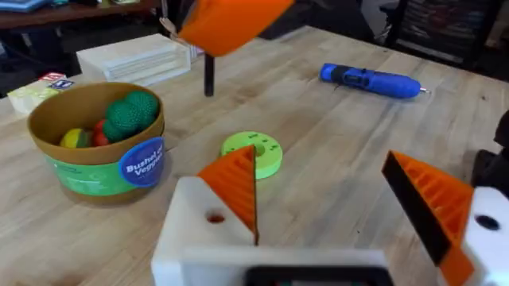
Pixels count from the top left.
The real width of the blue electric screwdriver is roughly 4.2 centimeters.
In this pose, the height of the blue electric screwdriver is 4.0 centimeters.
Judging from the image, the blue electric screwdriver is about 24.5 centimeters long.
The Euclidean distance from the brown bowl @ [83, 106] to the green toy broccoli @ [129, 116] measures 10.1 centimeters.
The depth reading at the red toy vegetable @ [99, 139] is 36.4 centimeters.
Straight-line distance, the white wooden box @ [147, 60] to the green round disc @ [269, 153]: 34.9 centimeters.
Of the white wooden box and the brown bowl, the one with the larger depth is the white wooden box.
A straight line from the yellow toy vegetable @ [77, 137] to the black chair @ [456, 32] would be 178.6 centimeters long.
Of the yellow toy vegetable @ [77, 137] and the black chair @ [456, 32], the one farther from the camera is the black chair.
